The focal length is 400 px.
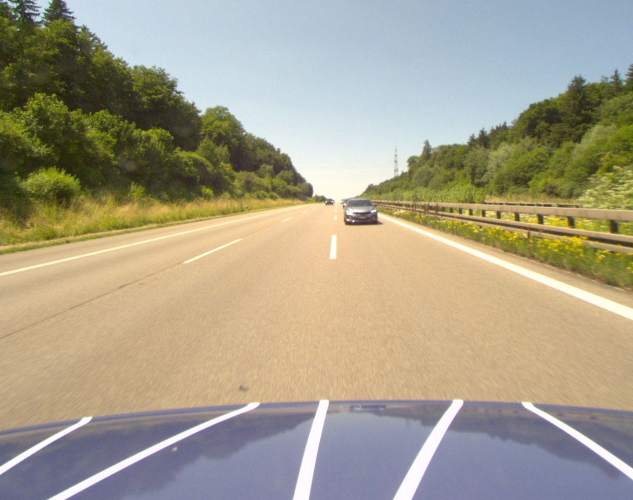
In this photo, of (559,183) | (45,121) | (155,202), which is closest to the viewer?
(45,121)

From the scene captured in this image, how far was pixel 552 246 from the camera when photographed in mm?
8205

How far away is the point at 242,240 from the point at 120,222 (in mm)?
12328

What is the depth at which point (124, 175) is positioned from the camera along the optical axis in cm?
3684

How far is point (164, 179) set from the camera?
134 feet

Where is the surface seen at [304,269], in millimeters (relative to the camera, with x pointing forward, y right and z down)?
(9282, -287, 421)

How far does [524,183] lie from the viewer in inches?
2914

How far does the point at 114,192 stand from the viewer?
29.4m

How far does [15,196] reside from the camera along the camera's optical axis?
2069cm

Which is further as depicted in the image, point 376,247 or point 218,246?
point 218,246

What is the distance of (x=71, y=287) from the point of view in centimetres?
834

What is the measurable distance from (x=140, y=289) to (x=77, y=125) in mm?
26703

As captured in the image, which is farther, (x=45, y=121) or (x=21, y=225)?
(x=45, y=121)

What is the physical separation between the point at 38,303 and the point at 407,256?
8.14 meters

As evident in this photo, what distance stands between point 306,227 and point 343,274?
1357 cm

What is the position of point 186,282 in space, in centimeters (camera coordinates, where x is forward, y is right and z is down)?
(840, -271, 64)

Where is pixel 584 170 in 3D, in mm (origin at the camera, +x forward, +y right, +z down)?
(51146, 35785, -10611)

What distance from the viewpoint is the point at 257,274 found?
29.4 ft

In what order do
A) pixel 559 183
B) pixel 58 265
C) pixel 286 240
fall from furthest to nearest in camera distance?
pixel 559 183 > pixel 286 240 > pixel 58 265

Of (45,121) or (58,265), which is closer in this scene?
(58,265)

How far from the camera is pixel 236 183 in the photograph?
7462cm

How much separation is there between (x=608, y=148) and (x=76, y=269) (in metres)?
59.4

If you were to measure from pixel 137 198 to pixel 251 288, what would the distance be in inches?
1119
